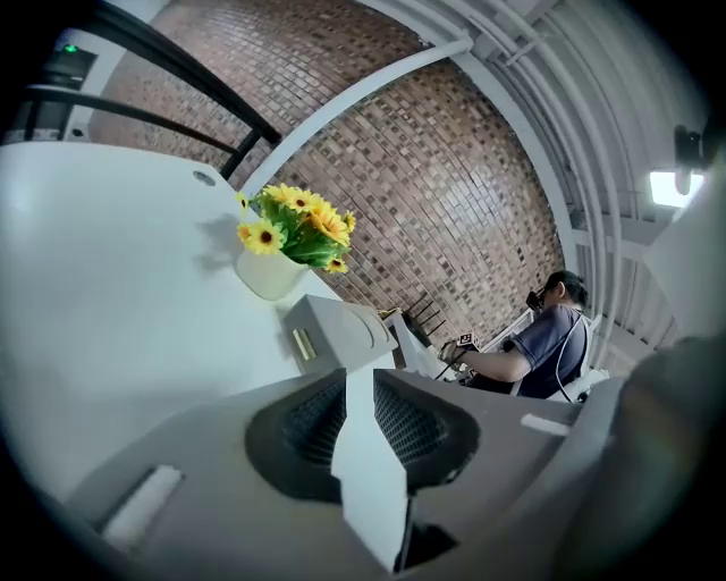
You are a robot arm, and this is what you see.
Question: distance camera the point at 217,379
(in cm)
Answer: about 12.1cm

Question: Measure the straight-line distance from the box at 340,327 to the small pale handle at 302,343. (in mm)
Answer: about 60mm

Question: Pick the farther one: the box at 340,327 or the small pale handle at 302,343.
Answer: the box

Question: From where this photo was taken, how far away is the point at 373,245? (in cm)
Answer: about 108.2cm

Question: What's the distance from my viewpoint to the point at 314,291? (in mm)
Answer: about 399mm

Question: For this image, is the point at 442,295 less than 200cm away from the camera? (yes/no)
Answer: yes

